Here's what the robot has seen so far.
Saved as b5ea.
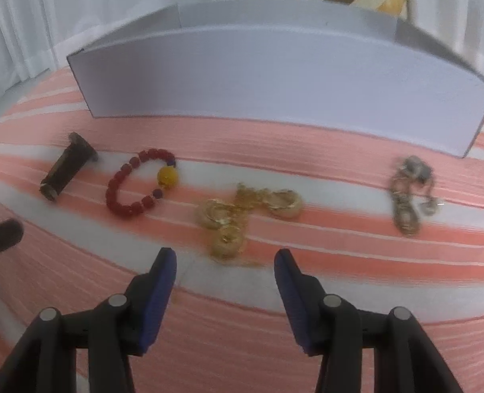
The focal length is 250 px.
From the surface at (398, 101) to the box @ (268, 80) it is 12.4 cm.
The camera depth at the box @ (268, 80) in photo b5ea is 20.1 cm.
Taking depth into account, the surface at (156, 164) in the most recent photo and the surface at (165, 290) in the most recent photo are 14.1 cm apart.
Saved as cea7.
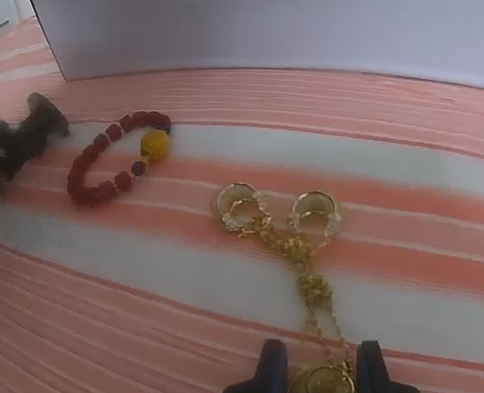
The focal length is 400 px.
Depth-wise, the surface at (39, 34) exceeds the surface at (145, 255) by 35.7 cm.
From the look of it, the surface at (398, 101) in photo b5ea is 18.1 cm from the camera.
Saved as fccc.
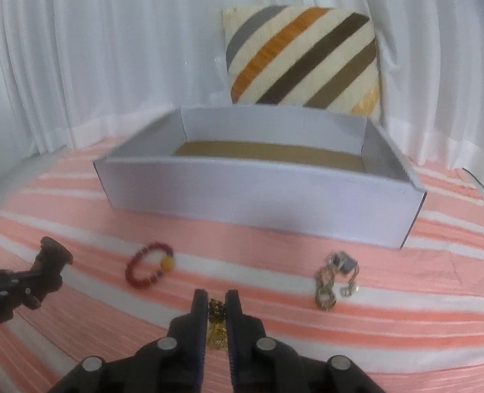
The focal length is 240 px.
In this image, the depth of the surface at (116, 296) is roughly 24.4 cm.
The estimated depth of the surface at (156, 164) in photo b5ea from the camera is 20.9 cm.
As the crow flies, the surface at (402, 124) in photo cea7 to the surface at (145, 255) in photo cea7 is 14.2 cm.
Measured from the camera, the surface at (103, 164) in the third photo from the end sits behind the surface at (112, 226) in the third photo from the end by 4.6 cm.
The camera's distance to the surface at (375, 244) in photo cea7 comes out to 14.8 cm.
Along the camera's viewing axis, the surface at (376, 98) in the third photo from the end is 18.7 cm out.
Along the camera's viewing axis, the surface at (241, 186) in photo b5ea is 18.2 cm out.
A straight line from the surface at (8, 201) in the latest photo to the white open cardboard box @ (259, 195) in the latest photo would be 74.2 cm long.
